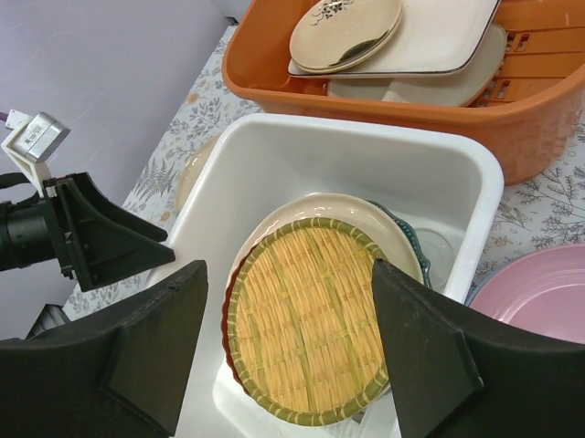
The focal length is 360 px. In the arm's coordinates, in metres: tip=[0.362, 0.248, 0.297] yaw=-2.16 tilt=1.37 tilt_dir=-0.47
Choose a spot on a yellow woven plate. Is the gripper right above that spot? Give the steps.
Yellow woven plate: at (303, 335)
Where the gripper would land: (400, 331)
Offset right in the picture: about -0.088 m
Offset up in the picture: about 0.005 m
Picture right, in the arm's axes = (cos(yaw), sin(yaw)) = (cos(-2.16), sin(-2.16)) = (-0.556, -0.831)
Picture up, in the arm's axes = (-sin(yaw), cos(yaw)) = (0.831, -0.556)
Move = offset right * picture right + offset up * picture up = -0.088 * (-0.556, -0.831) + 0.005 * (0.831, -0.556) = (0.053, 0.070) m
New position = tip + move = (0.362, 0.248) + (0.053, 0.070) = (0.415, 0.318) m
Length of the move = sqrt(0.053^2 + 0.070^2) = 0.088 m
Lined up (within 0.02 m)? 0.088 >= 0.02, so no
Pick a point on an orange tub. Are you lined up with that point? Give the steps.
Orange tub: at (525, 118)
Where the gripper would land: (400, 331)
Offset right in the picture: about 0.117 m
Offset up in the picture: about 0.122 m
Picture right, in the arm's axes = (cos(yaw), sin(yaw)) = (cos(-2.16), sin(-2.16)) = (-0.556, -0.831)
Picture up, in the arm's axes = (-sin(yaw), cos(yaw)) = (0.831, -0.556)
Move = offset right * picture right + offset up * picture up = 0.117 * (-0.556, -0.831) + 0.122 * (0.831, -0.556) = (0.036, -0.165) m
New position = tip + move = (0.362, 0.248) + (0.036, -0.165) = (0.398, 0.083) m
Length of the move = sqrt(0.036^2 + (-0.165)^2) = 0.169 m
Lined up (within 0.02 m)? 0.169 >= 0.02, so no
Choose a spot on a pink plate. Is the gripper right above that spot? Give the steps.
Pink plate: at (535, 296)
Where the gripper would land: (400, 331)
Offset right in the picture: about 0.103 m
Offset up in the picture: about 0.034 m
Picture right, in the arm's axes = (cos(yaw), sin(yaw)) = (cos(-2.16), sin(-2.16)) = (-0.556, -0.831)
Picture up, in the arm's axes = (-sin(yaw), cos(yaw)) = (0.831, -0.556)
Move = offset right * picture right + offset up * picture up = 0.103 * (-0.556, -0.831) + 0.034 * (0.831, -0.556) = (-0.029, -0.104) m
New position = tip + move = (0.362, 0.248) + (-0.029, -0.104) = (0.333, 0.144) m
Length of the move = sqrt((-0.029)^2 + (-0.104)^2) = 0.108 m
Lined up (within 0.02 m)? 0.108 >= 0.02, so no
